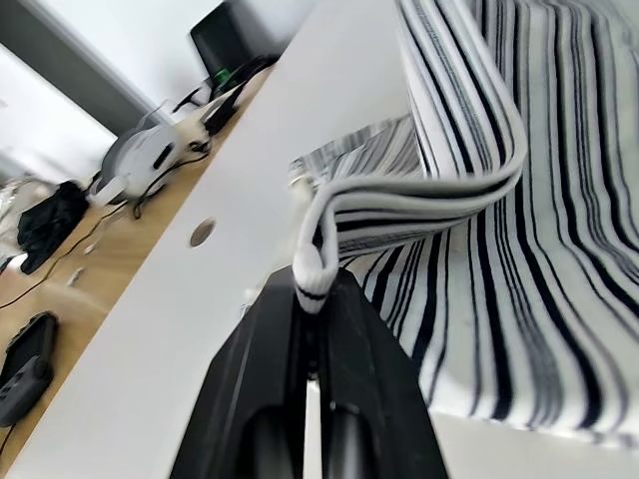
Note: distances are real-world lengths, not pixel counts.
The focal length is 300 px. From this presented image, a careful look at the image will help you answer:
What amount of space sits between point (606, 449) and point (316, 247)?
0.454 feet

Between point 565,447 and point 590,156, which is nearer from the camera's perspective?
point 565,447

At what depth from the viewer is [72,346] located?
48.6cm

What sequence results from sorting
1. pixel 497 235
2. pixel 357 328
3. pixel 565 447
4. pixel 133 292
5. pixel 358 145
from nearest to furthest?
1. pixel 357 328
2. pixel 565 447
3. pixel 497 235
4. pixel 358 145
5. pixel 133 292

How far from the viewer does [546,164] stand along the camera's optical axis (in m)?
0.17

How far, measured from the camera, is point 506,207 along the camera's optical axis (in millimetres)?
170

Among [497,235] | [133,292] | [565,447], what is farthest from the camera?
[133,292]

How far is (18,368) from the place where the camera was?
1.601 feet

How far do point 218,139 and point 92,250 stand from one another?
424 mm

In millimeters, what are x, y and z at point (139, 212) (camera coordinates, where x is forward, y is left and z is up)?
(705, 425, 103)

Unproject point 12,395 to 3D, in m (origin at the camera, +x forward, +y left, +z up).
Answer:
(0.406, 0.426, -0.192)

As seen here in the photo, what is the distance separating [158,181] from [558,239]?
69.7 centimetres

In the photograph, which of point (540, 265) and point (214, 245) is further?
point (214, 245)

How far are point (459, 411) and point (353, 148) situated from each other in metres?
0.24

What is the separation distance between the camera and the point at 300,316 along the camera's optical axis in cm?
6.6

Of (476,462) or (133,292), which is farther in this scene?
(133,292)

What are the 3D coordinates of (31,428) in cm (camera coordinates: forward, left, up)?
(39.7, 39.1, -23.2)

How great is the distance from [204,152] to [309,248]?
688 mm

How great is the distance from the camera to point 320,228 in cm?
7.5

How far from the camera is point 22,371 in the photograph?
420mm

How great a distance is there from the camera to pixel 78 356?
450mm

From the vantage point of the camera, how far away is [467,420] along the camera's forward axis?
0.458 feet
